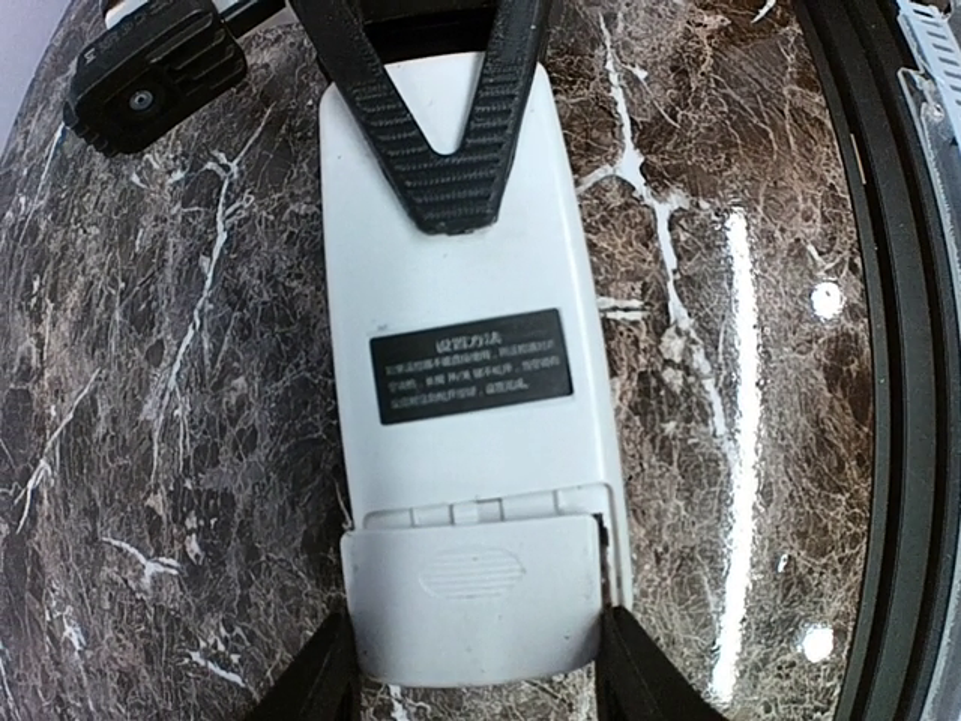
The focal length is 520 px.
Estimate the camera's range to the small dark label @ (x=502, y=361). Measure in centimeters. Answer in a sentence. The small dark label @ (x=502, y=361) is at a depth of 9.5 cm.
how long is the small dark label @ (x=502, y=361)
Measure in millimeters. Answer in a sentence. The real-world length of the small dark label @ (x=502, y=361) comes to approximately 36 mm.
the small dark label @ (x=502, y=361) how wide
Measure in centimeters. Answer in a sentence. Measured across, the small dark label @ (x=502, y=361) comes to 1.6 cm.
